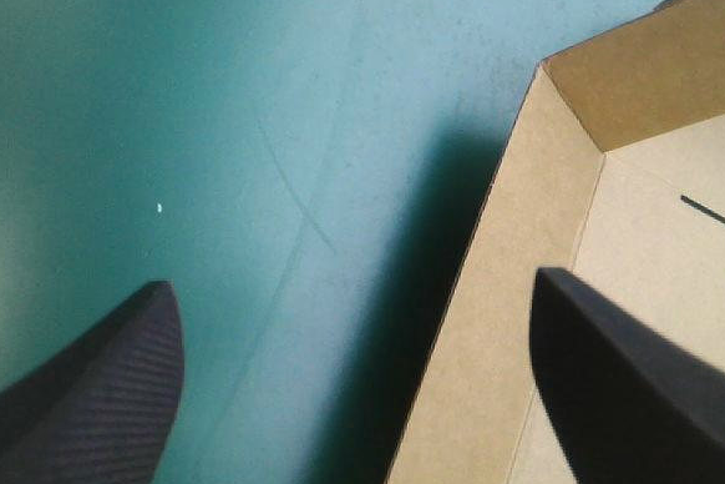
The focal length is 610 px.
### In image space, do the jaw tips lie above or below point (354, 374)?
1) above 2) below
1) above

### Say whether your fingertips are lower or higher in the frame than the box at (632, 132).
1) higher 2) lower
2) lower

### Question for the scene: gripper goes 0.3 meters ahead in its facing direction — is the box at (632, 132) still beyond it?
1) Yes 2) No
2) No

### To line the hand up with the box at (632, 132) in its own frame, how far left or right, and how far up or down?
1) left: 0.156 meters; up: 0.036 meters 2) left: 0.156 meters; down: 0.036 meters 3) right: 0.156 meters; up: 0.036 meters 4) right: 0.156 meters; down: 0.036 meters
4) right: 0.156 meters; down: 0.036 meters

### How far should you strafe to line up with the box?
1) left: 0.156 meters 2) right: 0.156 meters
2) right: 0.156 meters

